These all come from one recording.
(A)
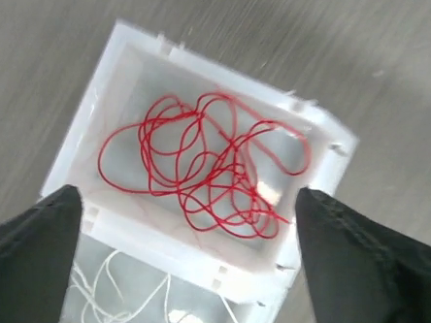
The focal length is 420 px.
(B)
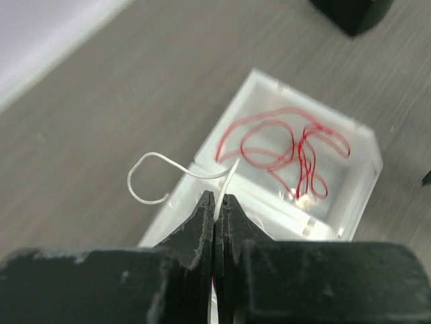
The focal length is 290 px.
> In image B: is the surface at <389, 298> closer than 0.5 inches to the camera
No.
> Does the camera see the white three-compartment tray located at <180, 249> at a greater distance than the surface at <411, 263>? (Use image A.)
Yes.
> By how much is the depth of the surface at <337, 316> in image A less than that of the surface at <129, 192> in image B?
9.5 inches.
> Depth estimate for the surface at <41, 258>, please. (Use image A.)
Around 4.2 inches.
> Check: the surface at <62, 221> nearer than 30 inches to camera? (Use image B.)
Yes.
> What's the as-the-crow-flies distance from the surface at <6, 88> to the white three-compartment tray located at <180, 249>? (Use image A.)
Around 7.8 inches.
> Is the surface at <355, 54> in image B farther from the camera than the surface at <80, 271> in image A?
Yes.
